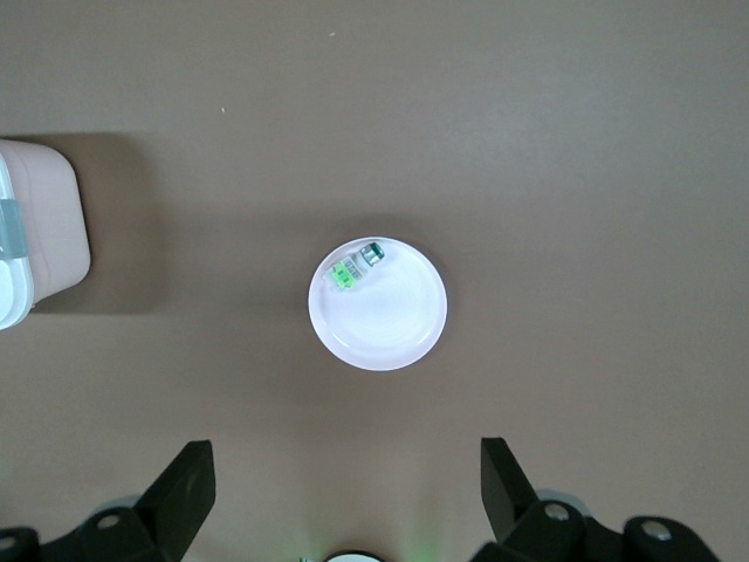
| breadth of the round pink plate | 19 centimeters |
| distance from camera to the round pink plate | 61 centimeters |
